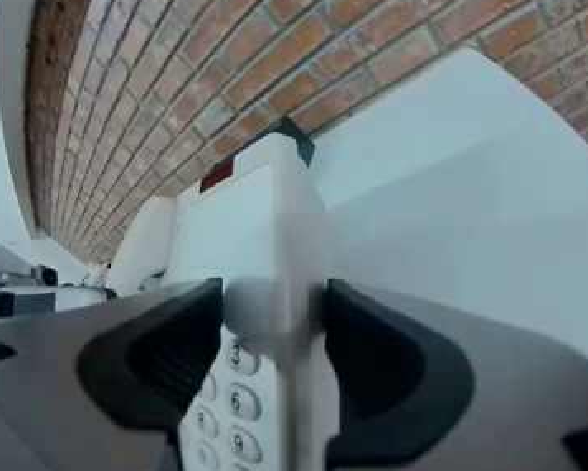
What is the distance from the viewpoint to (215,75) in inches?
15.07

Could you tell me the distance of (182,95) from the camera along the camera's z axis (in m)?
0.429

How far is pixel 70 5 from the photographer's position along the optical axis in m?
0.265

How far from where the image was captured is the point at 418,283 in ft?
0.669

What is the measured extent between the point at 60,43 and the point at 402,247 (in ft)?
2.745

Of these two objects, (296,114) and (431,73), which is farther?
(296,114)

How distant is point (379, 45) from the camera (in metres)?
0.299

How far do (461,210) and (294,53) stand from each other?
0.335 metres

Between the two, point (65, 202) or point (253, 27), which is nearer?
point (253, 27)

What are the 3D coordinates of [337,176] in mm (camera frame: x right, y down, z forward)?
(62, -81, 342)

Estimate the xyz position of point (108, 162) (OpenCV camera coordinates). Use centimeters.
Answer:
(-62.1, -20.8, 68.0)

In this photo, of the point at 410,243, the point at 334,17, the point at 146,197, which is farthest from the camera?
the point at 146,197

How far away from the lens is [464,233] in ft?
0.632

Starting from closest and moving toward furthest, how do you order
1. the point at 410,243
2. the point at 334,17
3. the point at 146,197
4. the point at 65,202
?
the point at 410,243 < the point at 334,17 < the point at 146,197 < the point at 65,202

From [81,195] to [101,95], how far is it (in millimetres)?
711

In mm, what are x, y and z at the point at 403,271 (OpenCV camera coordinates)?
(94, 34, 217)

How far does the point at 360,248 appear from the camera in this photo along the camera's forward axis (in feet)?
0.851

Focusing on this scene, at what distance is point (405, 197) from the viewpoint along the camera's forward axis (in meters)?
0.250

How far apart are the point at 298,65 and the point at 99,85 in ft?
1.685

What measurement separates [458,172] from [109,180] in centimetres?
100.2

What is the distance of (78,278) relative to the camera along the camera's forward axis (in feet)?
6.755

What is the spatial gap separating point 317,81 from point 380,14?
0.490ft

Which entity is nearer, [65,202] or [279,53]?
[279,53]
